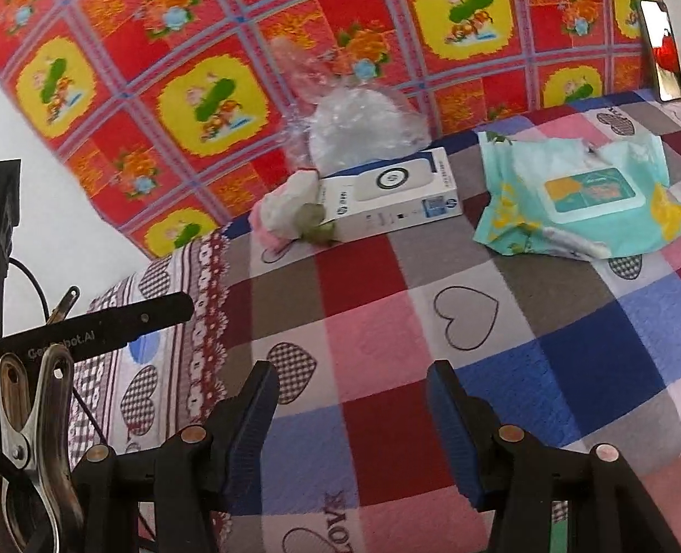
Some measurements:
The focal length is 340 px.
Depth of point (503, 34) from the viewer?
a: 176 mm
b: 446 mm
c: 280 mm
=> c
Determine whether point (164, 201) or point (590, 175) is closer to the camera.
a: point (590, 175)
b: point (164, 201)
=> a
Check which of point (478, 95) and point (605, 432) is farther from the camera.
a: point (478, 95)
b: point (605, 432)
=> a
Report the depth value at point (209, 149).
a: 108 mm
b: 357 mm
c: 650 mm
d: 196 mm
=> b
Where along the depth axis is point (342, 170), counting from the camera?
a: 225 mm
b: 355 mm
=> b
